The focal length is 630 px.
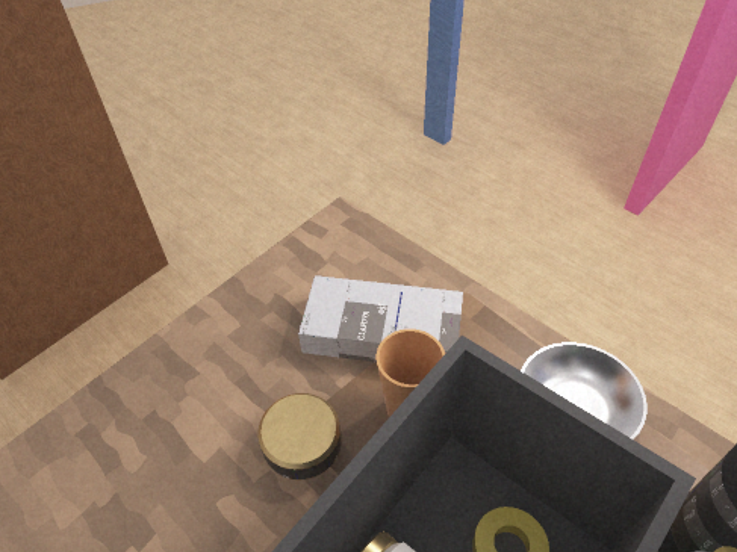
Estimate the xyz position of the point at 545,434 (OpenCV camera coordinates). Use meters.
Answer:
(0.149, 0.134, 0.540)

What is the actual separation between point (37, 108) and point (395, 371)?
1061 mm

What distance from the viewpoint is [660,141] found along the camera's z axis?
1.72m

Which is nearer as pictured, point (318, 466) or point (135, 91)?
point (318, 466)

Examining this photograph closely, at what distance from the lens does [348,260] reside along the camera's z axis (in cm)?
83.2

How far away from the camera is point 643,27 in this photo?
8.489 ft

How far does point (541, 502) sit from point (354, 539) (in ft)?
0.63

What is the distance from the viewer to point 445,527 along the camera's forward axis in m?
0.61

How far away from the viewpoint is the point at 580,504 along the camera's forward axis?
1.888ft

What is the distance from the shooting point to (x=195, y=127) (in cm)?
226.0

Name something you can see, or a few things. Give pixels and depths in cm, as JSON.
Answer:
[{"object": "cup", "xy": [406, 363], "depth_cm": 66.7}, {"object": "can", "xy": [300, 436], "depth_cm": 63.5}]

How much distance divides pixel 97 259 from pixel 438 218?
0.98 m

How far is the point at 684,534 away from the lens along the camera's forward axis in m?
0.54

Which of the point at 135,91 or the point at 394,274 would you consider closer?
the point at 394,274

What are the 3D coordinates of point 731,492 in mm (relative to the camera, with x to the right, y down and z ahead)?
(263, 157, 470)

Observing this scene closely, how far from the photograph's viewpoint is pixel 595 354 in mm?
700

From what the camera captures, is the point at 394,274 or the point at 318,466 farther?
the point at 394,274

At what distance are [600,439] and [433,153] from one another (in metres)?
1.72
